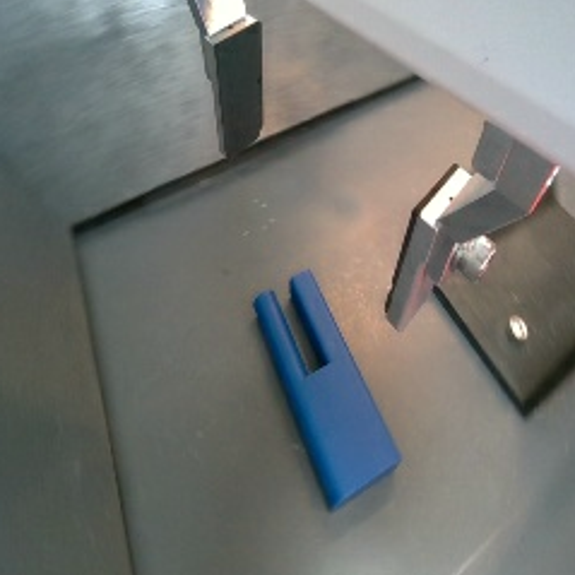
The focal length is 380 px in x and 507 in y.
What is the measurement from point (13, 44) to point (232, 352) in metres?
0.207

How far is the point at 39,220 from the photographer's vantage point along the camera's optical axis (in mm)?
243

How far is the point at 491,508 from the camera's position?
0.188 m

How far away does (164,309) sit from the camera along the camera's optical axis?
242 millimetres

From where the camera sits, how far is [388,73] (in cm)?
33.9

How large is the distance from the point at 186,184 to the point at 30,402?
0.159 m

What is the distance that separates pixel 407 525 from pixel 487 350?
0.092 meters

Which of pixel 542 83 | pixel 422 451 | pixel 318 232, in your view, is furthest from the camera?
pixel 318 232

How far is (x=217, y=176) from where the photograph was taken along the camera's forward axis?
29.8cm

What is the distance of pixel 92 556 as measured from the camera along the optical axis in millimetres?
160

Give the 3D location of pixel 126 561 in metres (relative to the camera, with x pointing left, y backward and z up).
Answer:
(0.073, -0.169, -0.093)

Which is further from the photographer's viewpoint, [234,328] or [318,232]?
[318,232]

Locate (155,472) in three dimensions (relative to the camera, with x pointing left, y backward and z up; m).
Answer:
(0.069, -0.196, -0.073)

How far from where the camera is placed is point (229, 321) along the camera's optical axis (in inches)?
9.36

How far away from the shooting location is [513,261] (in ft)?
0.822

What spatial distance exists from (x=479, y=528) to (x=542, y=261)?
0.144m

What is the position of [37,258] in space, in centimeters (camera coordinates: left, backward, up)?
(15.0, -22.4, 1.3)

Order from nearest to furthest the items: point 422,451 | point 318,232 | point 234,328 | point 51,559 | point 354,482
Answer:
point 51,559 → point 354,482 → point 422,451 → point 234,328 → point 318,232

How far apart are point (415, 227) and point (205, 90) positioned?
8.95 inches

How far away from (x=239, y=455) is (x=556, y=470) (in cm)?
16.8

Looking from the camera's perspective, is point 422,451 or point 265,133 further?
point 265,133

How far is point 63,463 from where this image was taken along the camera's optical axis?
0.172m
